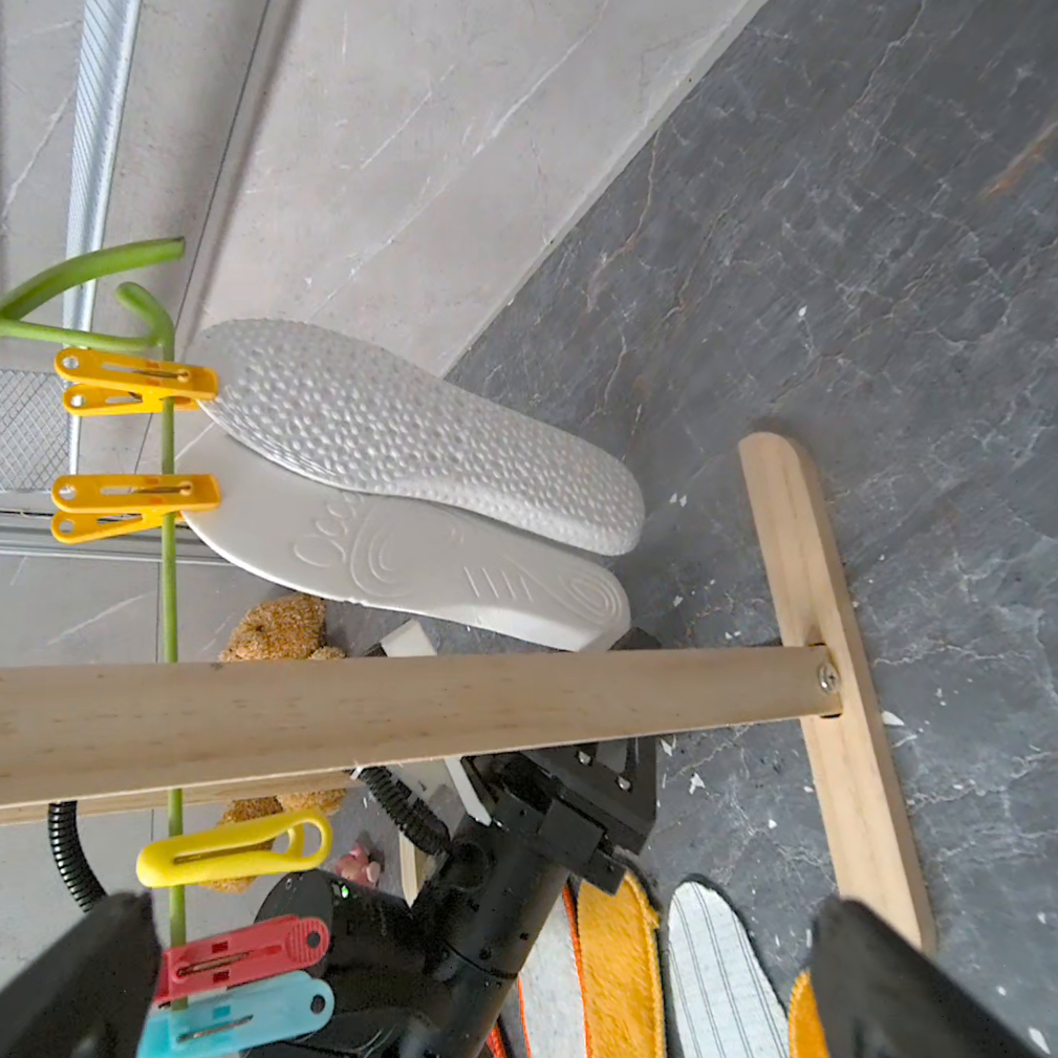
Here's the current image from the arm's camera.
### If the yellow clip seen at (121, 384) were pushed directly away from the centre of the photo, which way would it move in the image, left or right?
Left.

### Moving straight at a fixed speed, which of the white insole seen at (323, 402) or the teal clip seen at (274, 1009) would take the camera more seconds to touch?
The white insole.

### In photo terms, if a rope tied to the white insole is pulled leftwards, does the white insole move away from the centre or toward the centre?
Away from the centre.

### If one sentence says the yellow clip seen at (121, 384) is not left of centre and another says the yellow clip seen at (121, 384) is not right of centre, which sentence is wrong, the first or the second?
The first.

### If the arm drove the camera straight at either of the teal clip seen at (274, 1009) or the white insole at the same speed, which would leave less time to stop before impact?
The teal clip.

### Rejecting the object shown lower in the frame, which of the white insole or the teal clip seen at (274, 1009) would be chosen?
The white insole.

